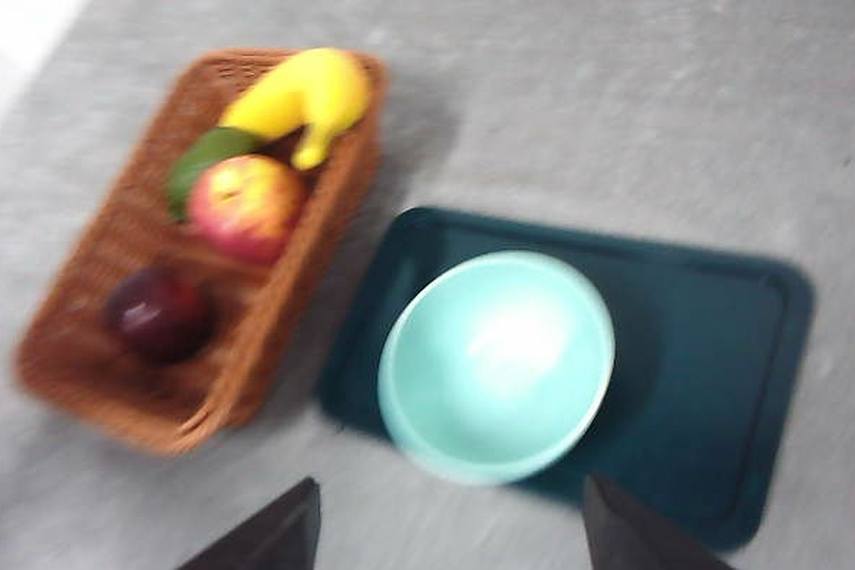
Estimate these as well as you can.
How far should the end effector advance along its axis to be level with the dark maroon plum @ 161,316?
Approximately 29.9 cm.
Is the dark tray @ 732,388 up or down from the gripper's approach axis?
Down.
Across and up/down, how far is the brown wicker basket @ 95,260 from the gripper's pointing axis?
Left by 26.0 cm / down by 4.5 cm.
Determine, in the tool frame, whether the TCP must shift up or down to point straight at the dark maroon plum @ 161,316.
Down.
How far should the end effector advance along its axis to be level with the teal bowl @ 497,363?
Approximately 25.2 cm.
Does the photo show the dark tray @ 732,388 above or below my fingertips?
Above.
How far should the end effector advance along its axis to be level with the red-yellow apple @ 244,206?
Approximately 31.8 cm.
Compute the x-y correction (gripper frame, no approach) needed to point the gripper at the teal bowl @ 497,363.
Right by 2.9 cm / down by 8.0 cm.
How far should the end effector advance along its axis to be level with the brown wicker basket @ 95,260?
Approximately 36.4 cm.
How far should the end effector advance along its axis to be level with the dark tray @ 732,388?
Approximately 20.5 cm.
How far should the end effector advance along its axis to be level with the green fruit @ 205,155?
Approximately 36.8 cm.
